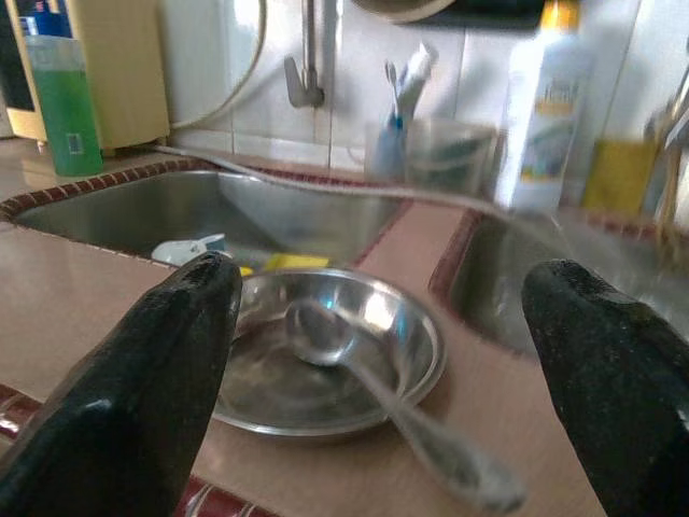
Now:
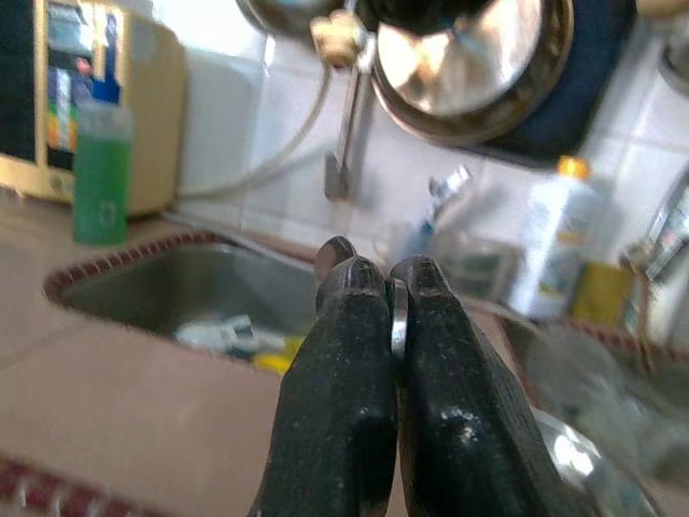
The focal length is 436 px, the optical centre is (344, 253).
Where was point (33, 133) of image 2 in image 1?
[26, 84]
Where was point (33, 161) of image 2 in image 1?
[33, 110]
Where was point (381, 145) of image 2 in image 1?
[351, 39]
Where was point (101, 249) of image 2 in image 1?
[77, 179]
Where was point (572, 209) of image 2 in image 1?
[551, 70]
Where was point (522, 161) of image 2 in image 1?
[503, 24]
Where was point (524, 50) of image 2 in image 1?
out of view
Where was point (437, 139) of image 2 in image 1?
[402, 16]
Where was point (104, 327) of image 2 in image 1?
[19, 233]
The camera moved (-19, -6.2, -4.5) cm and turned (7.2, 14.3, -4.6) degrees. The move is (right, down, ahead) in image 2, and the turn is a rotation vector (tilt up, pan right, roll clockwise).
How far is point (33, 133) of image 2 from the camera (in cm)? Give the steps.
Match in image 1: (26, 84)
Lens distortion: small
Corrected for the turn = (26, 84) rotated by (-7.2, -14.3, 4.6) degrees = (-141, 77)
Parallax in x = -141 - 33 = -174 px
Pixels from centre = -141 - 344 = -485 px
Depth = (focal length * move right - pixels from centre * move ahead) / parallax = (436 * (-19) - (-485) * (-4.5)) / (-174) = (-8284 - 2182.5) / (-174) = -10466.5 / (-174) = 60.2 cm
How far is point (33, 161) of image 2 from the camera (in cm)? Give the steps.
Match in image 1: (33, 110)
Lens distortion: small
Corrected for the turn = (33, 110) rotated by (-7.2, -14.3, 4.6) degrees = (-137, 108)
Parallax in x = -137 - 33 = -170 px
Pixels from centre = -137 - 344 = -481 px
Depth = (focal length * move right - pixels from centre * move ahead) / parallax = (436 * (-19) - (-481) * (-4.5)) / (-170) = (-8284 - 2164.5) / (-170) = -10448.5 / (-170) = 61.5 cm
